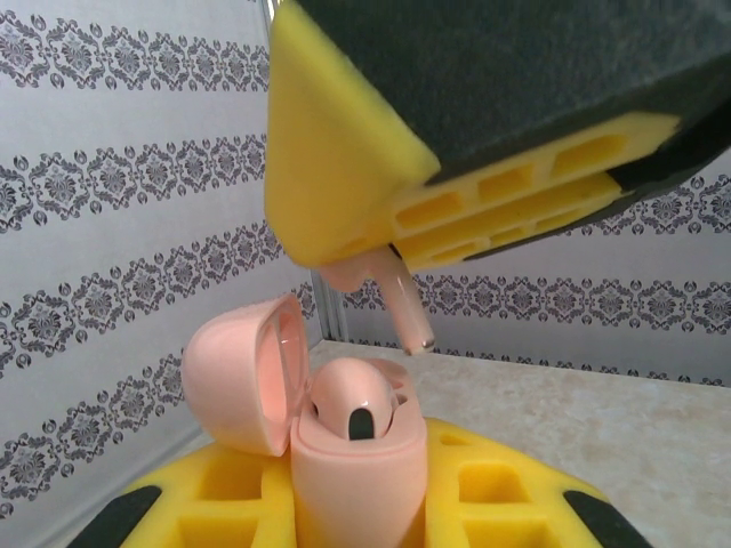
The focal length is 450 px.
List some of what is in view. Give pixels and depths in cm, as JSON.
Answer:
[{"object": "hinged lid", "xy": [246, 383], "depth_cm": 6.2}, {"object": "pink charging case", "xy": [348, 474], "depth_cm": 5.7}, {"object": "pale pink earbud", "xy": [402, 303], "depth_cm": 8.0}]

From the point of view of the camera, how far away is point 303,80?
0.06 meters

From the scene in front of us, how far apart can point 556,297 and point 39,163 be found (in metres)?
0.67

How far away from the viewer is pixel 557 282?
25.53 inches

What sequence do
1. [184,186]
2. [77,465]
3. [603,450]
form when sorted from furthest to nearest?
[184,186] → [77,465] → [603,450]

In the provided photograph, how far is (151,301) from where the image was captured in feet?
1.87

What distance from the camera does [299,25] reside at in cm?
6.2

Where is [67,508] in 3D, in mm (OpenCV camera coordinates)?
(-317, 253, 486)

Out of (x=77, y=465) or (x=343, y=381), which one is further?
(x=77, y=465)

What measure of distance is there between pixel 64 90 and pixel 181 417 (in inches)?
16.47

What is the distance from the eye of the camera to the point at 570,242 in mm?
623

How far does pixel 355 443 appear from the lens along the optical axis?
0.06 meters

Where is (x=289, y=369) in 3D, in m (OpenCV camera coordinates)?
(-0.012, 0.016, 0.080)

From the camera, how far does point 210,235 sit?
0.65 m

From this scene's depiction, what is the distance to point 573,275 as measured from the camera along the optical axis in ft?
2.08

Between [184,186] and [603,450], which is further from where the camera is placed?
[184,186]

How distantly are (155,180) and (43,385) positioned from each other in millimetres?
269

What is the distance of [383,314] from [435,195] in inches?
30.38
